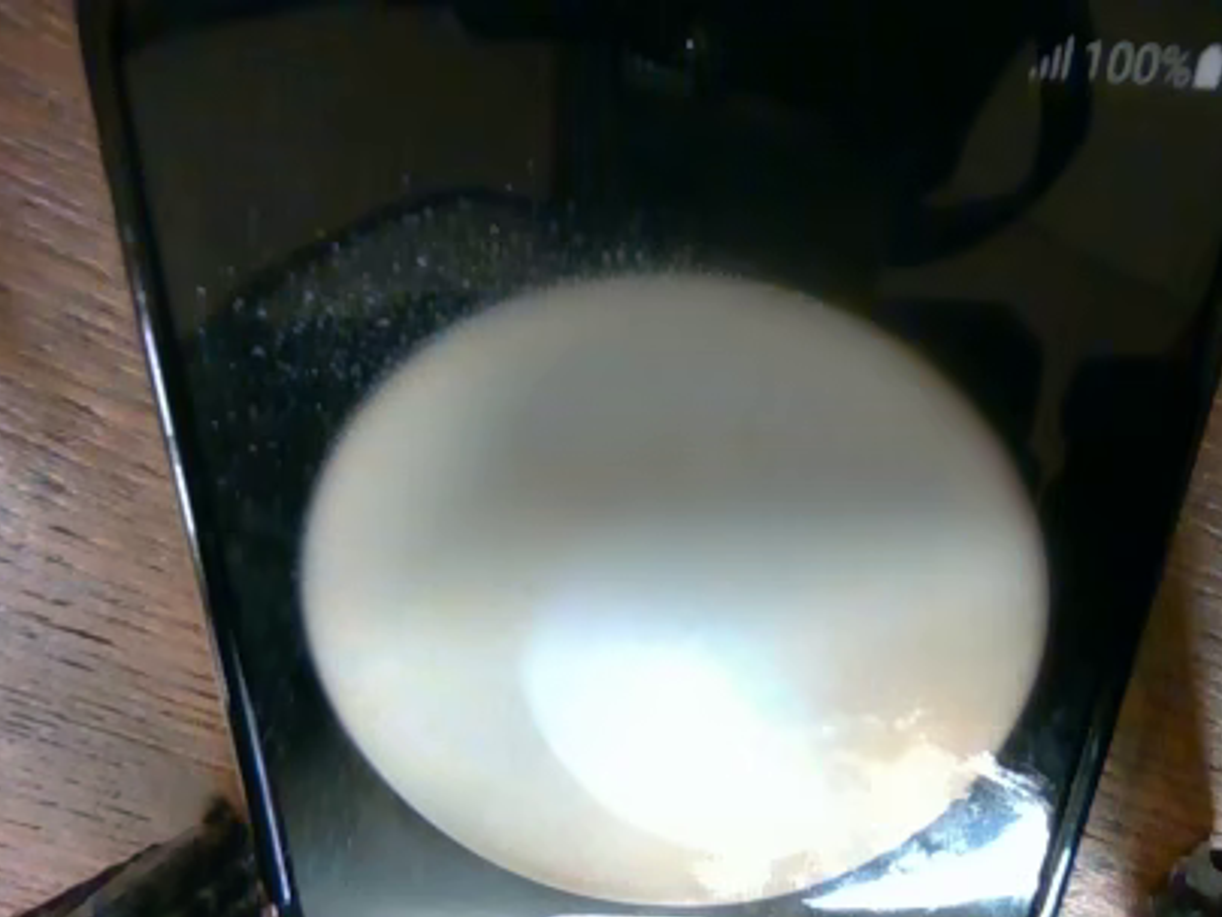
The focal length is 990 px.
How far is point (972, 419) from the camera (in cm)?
7.2
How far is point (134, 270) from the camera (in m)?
0.069
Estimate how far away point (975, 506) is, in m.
0.074
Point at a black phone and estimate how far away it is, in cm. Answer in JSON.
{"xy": [984, 167], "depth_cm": 6.5}
